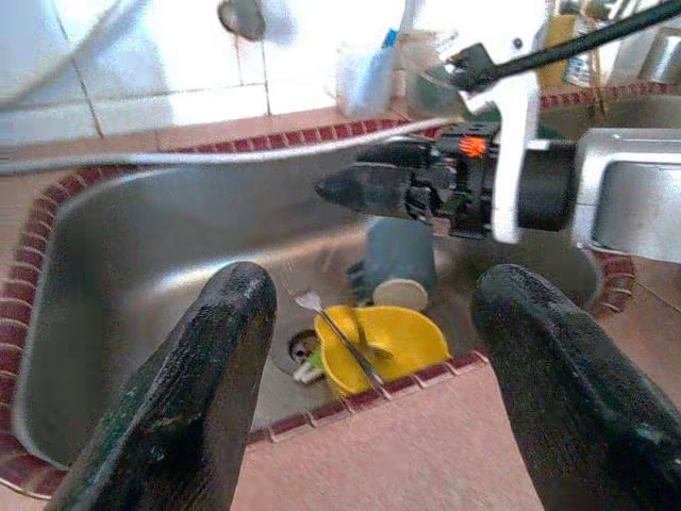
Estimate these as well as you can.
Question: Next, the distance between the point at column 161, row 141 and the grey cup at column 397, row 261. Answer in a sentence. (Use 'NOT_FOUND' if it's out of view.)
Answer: The segment joining the point at column 161, row 141 and the grey cup at column 397, row 261 has a length of 11.1 in.

